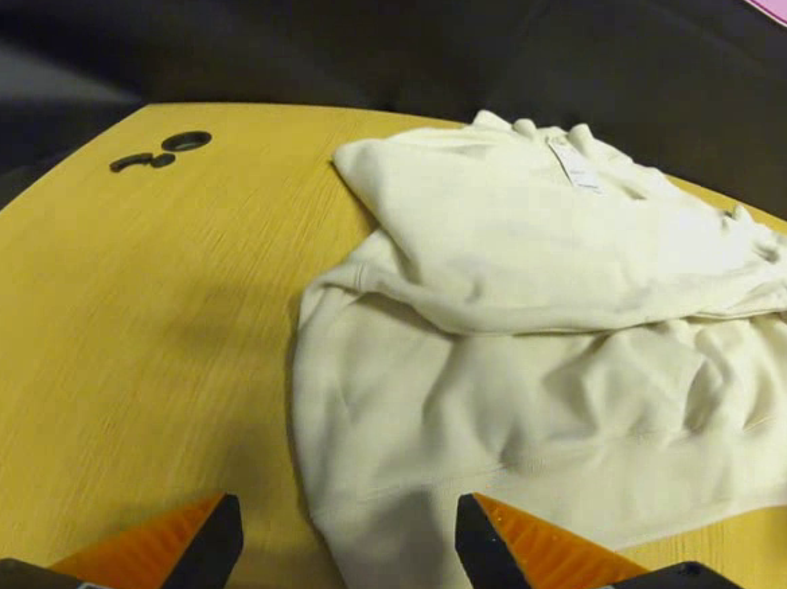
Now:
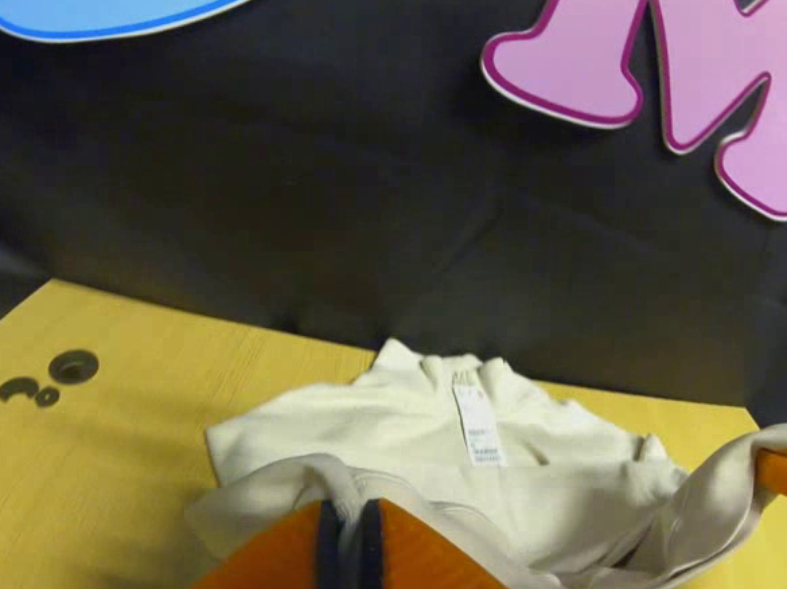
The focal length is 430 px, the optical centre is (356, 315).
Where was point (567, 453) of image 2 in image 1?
[660, 202]
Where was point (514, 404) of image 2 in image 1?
[605, 160]
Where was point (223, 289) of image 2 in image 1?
[327, 73]
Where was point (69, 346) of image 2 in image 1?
[179, 131]
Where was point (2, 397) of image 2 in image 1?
[114, 169]
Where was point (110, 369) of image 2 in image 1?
[222, 139]
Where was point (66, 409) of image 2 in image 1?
[181, 168]
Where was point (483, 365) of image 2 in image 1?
[569, 132]
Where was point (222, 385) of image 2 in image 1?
[332, 142]
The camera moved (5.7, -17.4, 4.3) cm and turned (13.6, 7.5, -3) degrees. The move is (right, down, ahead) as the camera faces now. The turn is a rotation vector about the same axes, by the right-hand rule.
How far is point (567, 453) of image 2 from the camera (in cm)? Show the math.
In image 1: (660, 202)
Lens distortion: too large to triangulate
Depth ≈ 36.2 cm
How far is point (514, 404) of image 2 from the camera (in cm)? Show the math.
In image 1: (605, 160)
Lens distortion: too large to triangulate
Depth ≈ 41.0 cm
